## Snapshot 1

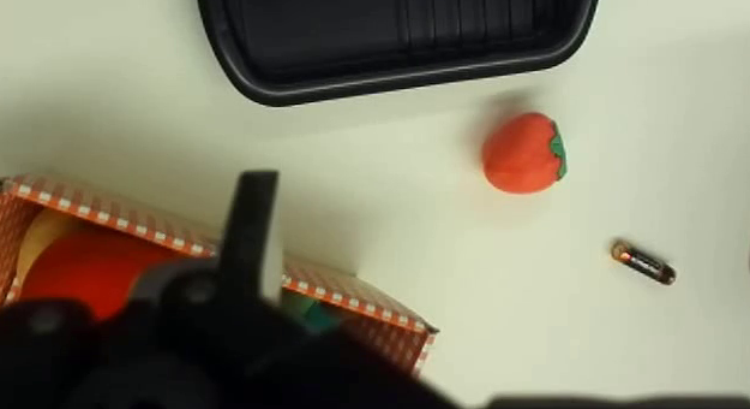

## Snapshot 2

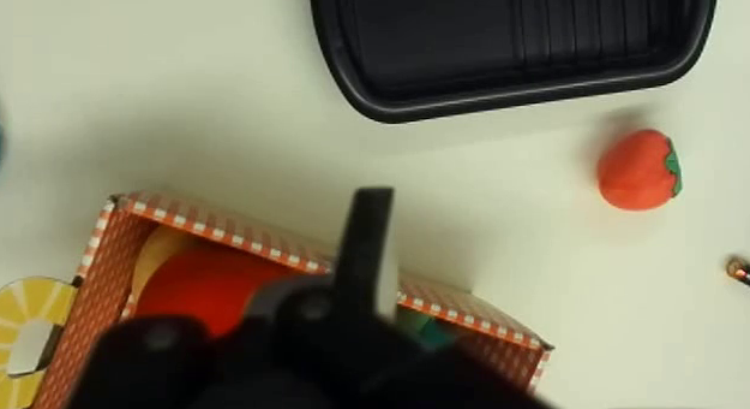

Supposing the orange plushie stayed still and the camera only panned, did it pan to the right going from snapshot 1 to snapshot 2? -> no
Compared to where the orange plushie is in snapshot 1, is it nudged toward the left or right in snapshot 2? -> right
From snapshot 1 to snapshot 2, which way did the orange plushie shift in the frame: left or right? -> right
